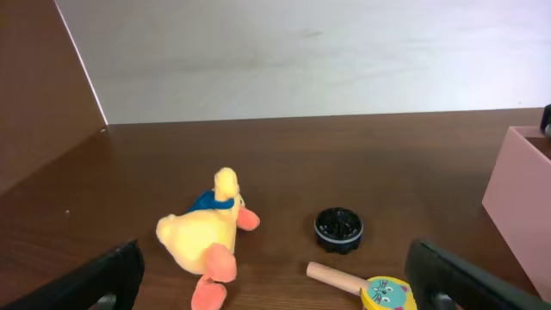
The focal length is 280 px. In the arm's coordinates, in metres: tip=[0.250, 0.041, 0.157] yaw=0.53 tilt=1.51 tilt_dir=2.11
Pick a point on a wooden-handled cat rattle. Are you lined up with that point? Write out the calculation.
Wooden-handled cat rattle: at (370, 288)
Spot straight below the gripper: below the image
Error right in the image ≈ 0.068 m
Error up in the image ≈ 0.086 m
Image right, in the arm's axes = (cos(yaw), sin(yaw)) = (cos(0.53), sin(0.53)) = (0.863, 0.506)
Image up, in the arm's axes = (-sin(yaw), cos(yaw)) = (-0.506, 0.863)
Move = error right · image right + error up · image up = 0.068 · (0.863, 0.506) + 0.086 · (-0.506, 0.863) = (0.015, 0.109) m
New position = tip + move = (0.250, 0.041) + (0.015, 0.109) = (0.265, 0.150) m
Length of the move = √(0.015² + 0.109²) = 0.110 m
Lined up (within 0.02 m)? 0.110 ≥ 0.02, so no
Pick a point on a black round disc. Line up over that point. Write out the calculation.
Black round disc: at (338, 228)
Spot straight below the gripper: below the image
Error right in the image ≈ 0.053 m
Error up in the image ≈ 0.158 m
Image right, in the arm's axes = (cos(yaw), sin(yaw)) = (cos(0.53), sin(0.53)) = (0.863, 0.506)
Image up, in the arm's axes = (-sin(yaw), cos(yaw)) = (-0.506, 0.863)
Move = error right · image right + error up · image up = 0.053 · (0.863, 0.506) + 0.158 · (-0.506, 0.863) = (-0.034, 0.163) m
New position = tip + move = (0.250, 0.041) + (-0.034, 0.163) = (0.216, 0.204) m
Length of the move = √((-0.034)² + 0.163²) = 0.167 m
Already lined up (within 0.02 m)? 0.167 ≥ 0.02, so no
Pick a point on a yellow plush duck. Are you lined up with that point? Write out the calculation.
Yellow plush duck: at (207, 241)
Spot straight below the gripper: below the image
Error right in the image ≈ -0.078 m
Error up in the image ≈ 0.124 m
Image right, in the arm's axes = (cos(yaw), sin(yaw)) = (cos(0.53), sin(0.53)) = (0.863, 0.506)
Image up, in the arm's axes = (-sin(yaw), cos(yaw)) = (-0.506, 0.863)
Move = error right · image right + error up · image up = -0.078 · (0.863, 0.506) + 0.124 · (-0.506, 0.863) = (-0.130, 0.068) m
New position = tip + move = (0.250, 0.041) + (-0.130, 0.068) = (0.120, 0.109) m
Length of the move = √((-0.130)² + 0.068²) = 0.147 m
Lined up (within 0.02 m)? 0.147 ≥ 0.02, so no
